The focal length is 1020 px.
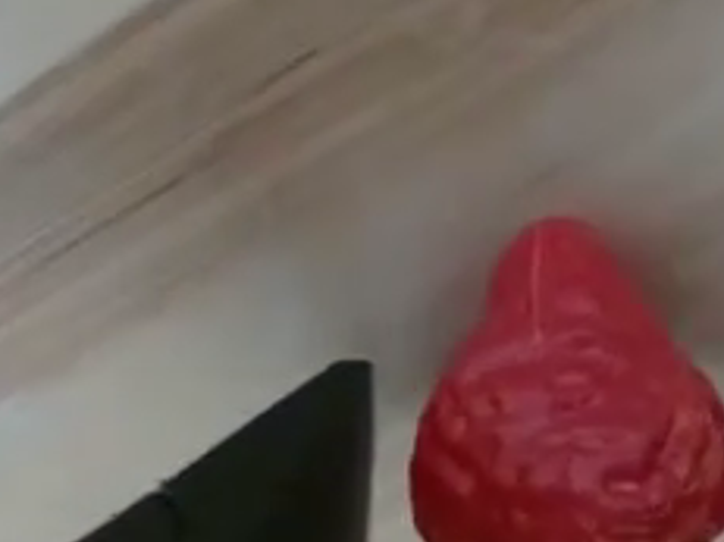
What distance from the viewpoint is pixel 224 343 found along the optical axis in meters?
0.114

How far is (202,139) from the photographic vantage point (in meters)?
0.101

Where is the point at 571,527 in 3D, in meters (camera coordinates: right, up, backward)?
(0.018, -0.022, -0.087)

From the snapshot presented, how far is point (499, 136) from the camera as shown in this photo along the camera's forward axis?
99 mm

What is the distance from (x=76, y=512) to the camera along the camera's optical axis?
12.8cm

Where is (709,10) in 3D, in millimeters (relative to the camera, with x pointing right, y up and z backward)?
(32, 24, -91)

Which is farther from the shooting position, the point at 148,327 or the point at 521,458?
the point at 148,327

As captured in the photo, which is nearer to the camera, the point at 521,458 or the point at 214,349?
the point at 521,458

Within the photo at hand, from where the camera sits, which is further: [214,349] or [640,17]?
[214,349]

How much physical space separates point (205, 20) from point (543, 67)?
0.104ft

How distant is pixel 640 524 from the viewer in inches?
3.40

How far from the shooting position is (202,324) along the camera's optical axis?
0.370 ft

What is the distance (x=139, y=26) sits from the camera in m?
0.096

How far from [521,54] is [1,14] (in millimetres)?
48

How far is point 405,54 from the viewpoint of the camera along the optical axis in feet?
0.313

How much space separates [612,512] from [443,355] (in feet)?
0.103

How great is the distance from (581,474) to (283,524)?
0.092ft

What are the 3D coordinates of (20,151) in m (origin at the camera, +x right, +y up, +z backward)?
(-0.033, 0.012, -0.103)

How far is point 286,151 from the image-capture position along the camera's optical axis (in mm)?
102

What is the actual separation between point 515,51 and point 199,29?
30mm

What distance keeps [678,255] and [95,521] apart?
0.077m
